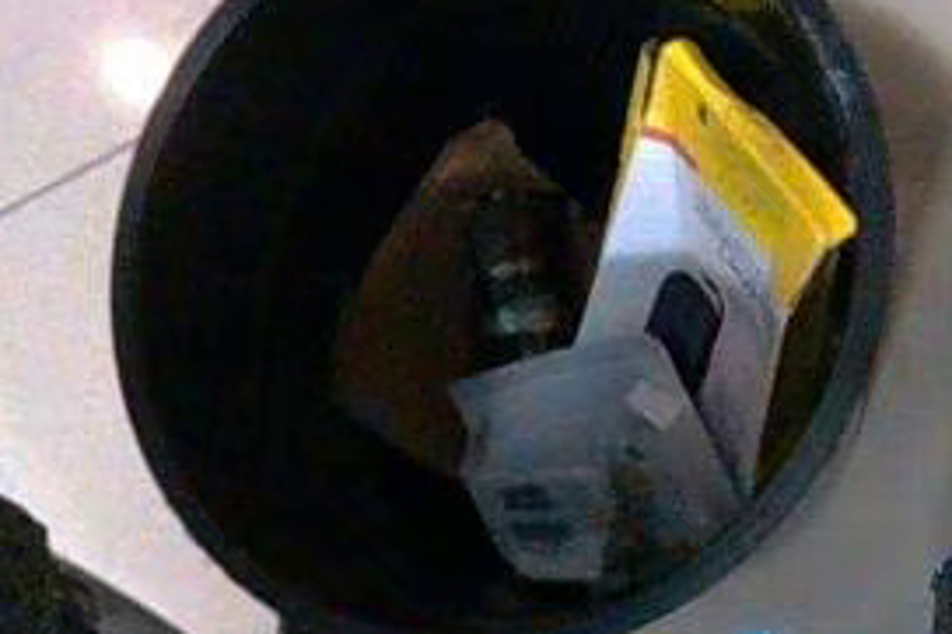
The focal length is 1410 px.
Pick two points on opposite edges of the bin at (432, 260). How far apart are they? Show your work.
Real span ≈ 25.8 cm
Edges: (117, 260), (887, 260)
Span in pixels = 887 - 117 = 770 px
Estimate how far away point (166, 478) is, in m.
0.474
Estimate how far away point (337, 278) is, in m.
0.614
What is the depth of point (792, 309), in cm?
51.2
